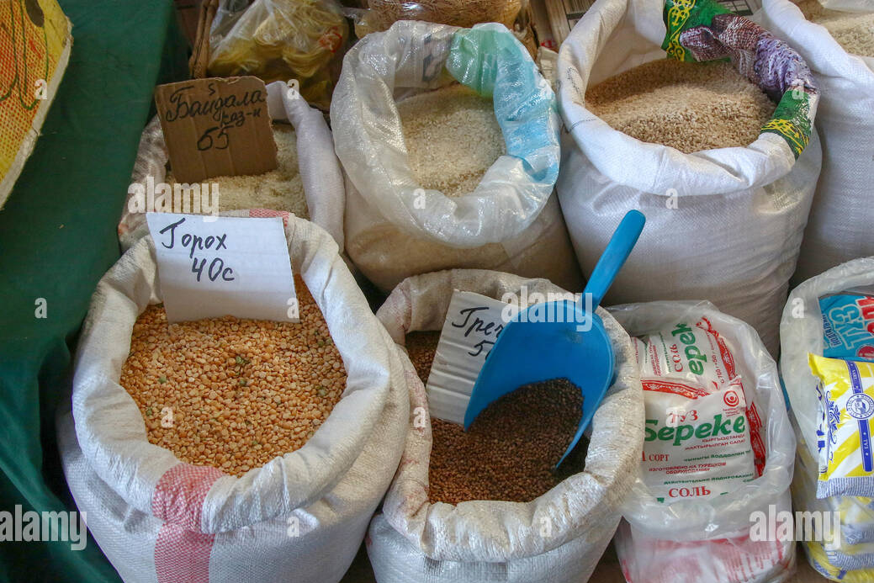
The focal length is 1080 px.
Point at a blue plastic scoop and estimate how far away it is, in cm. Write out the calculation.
Location: (560, 339)
Edge pixels: (468, 426), (643, 214)
Size in the image = √((643 − 468)² + (426 − 214)²) = 275 px
Physical size ≈ 30.9 cm
Depth = focal length × physical size ÷ size in the image = 1080 × 30.9 ÷ 275 = 121.4 cm
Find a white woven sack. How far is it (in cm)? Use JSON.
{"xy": [209, 516], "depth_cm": 97.6}
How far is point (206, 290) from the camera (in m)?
1.126
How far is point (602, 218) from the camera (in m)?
1.289
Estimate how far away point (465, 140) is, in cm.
136.5
